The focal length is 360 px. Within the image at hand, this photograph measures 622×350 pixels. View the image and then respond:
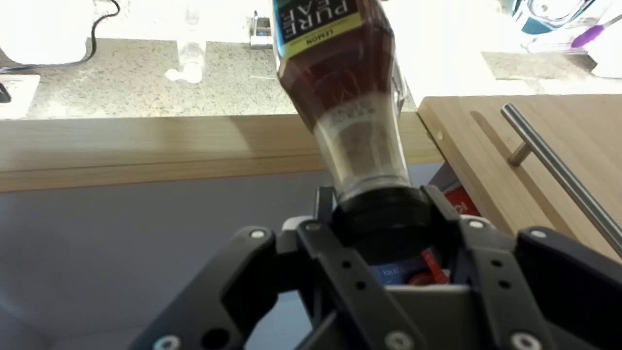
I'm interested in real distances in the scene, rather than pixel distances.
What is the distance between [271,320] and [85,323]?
0.686ft

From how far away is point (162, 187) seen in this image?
0.815 feet

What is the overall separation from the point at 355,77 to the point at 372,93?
10 millimetres

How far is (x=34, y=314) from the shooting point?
1.130 feet

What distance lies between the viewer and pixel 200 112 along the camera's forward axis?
69.6 centimetres

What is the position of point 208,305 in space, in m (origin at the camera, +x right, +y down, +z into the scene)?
(-0.026, 0.032, 0.087)

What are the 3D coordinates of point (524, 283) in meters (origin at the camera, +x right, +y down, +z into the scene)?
(0.053, 0.027, 0.090)

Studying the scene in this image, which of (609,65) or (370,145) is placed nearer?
(370,145)

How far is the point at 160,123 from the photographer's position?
278mm

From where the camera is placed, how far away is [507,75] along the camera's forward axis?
1023mm

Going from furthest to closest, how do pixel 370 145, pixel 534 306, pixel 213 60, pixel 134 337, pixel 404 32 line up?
pixel 404 32
pixel 213 60
pixel 134 337
pixel 370 145
pixel 534 306

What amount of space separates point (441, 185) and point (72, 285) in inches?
13.65

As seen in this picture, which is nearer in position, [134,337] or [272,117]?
[272,117]

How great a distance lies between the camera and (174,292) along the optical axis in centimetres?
37.4

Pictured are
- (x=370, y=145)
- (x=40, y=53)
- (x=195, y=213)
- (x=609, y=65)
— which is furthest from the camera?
(x=609, y=65)

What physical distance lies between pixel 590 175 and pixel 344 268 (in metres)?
0.306

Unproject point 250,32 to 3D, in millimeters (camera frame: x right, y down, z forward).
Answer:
(-140, -319, 793)

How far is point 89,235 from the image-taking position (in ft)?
0.880

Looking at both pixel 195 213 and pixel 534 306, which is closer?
pixel 534 306

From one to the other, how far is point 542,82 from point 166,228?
1.121m

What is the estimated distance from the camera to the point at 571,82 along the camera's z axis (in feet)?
3.530

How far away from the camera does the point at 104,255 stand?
0.963ft

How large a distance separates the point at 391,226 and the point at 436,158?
0.196 metres
